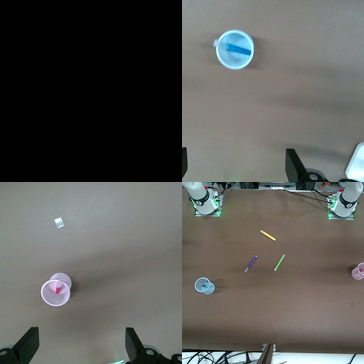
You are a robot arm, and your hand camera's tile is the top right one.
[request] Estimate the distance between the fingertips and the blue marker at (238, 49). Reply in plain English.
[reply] Straight-line range from the fingertips to the blue marker at (238, 49): 0.32 meters.
